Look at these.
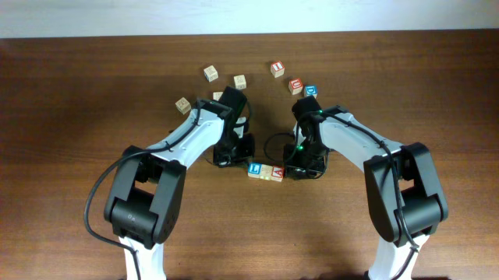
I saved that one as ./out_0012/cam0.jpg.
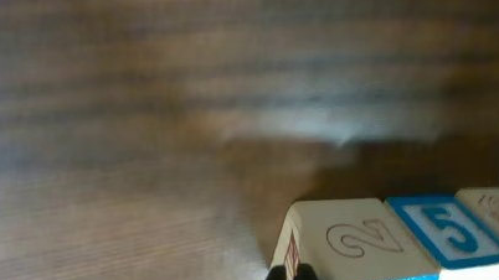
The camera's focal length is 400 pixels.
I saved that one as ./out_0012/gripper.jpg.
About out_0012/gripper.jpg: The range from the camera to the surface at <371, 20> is 0.087 m.
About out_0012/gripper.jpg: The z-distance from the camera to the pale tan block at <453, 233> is 0.105 m.
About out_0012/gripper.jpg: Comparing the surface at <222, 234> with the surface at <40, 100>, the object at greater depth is the surface at <222, 234>.
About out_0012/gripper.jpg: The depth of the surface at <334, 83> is 0.094 m.
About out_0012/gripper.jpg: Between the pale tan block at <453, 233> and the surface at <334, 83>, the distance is 0.055 m.
